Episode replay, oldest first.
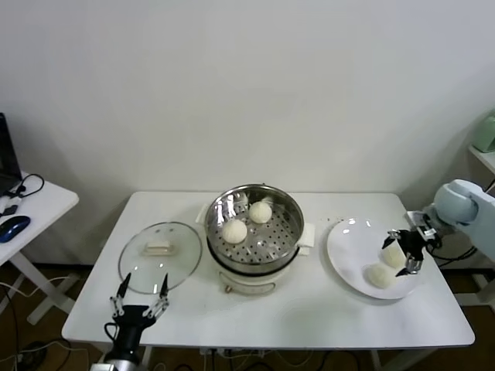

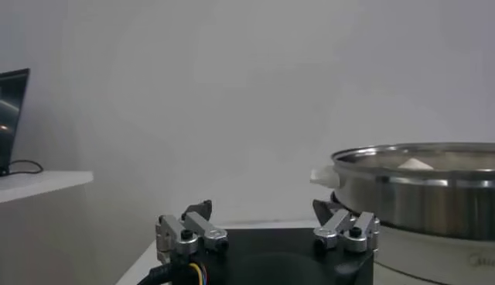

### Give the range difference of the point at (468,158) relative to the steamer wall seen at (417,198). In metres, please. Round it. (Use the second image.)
0.17m

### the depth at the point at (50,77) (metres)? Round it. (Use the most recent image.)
0.72m

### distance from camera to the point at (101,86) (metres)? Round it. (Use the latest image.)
0.71m

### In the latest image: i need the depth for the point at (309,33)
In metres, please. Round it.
0.67m

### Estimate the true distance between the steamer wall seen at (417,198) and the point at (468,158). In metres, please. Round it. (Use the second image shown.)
0.27m

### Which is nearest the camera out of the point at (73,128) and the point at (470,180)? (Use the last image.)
the point at (470,180)

